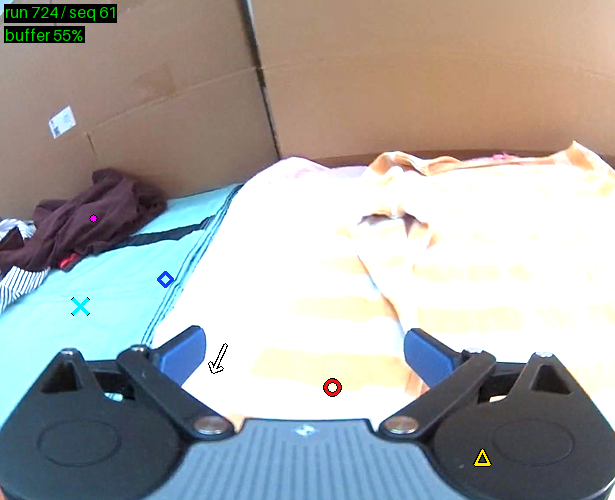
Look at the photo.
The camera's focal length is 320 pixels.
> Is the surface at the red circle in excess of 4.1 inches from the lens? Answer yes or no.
yes
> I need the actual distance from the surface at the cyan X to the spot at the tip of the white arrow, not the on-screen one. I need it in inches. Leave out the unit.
8.7
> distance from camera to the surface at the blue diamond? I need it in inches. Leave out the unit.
11.9
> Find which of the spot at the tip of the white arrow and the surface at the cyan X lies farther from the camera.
surface at the cyan X
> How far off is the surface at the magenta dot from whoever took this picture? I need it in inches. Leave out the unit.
16.0
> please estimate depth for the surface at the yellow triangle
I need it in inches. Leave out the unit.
1.8
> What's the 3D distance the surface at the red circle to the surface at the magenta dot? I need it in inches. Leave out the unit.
16.8
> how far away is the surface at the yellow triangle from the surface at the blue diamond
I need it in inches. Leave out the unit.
12.2
